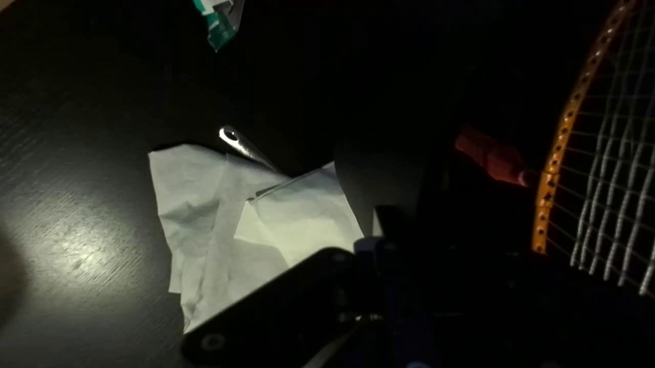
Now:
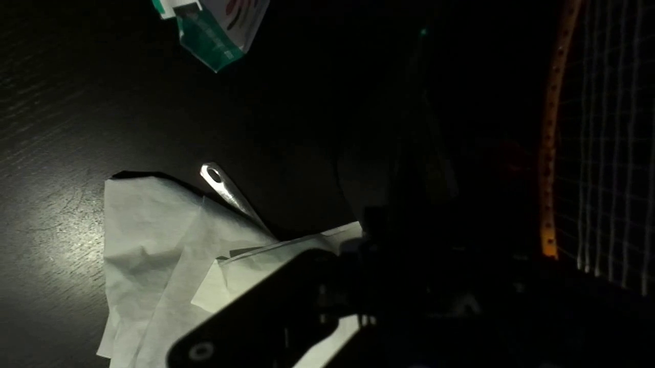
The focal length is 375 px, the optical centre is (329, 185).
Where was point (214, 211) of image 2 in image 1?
[238, 163]
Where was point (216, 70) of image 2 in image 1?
[216, 50]
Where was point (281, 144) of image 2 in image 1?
[278, 102]
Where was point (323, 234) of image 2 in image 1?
[324, 168]
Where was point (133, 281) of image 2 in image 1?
[187, 227]
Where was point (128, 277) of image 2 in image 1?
[182, 225]
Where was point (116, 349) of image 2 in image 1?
[184, 284]
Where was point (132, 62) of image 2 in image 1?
[149, 54]
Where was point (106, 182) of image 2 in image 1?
[150, 154]
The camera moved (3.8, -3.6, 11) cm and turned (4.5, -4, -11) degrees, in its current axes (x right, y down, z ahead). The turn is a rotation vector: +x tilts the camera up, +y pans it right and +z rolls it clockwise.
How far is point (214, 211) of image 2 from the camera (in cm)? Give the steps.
In image 1: (238, 163)
Lens distortion: small
Without the rotation = (238, 163) rotated by (-4.5, 4, 11) degrees = (268, 178)
Parallax in x = 268 - 214 = 54 px
Pixels from centre = 268 - 329 = -61 px
Depth = (focal length · move right - pixels from centre · move ahead) / parallax = (375 · 3.8 - (-61) · 11) / 54 = (1425 - (-671)) / 54 = 2096 / 54 = 38.8 cm
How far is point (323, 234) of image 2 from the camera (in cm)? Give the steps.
In image 1: (324, 168)
Lens distortion: small
Without the rotation = (324, 168) rotated by (-4.5, 4, 11) degrees = (351, 199)
Parallax in y = 199 - 234 = -35 px
Pixels from centre = 199 - 185 = 14 px
Depth = (focal length · move down - pixels from centre · move ahead) / parallax = (375 · (-3.6) - 14 · 11) / (-35) = (-1350 - 154) / (-35) = -1504 / (-35) = 43.0 cm
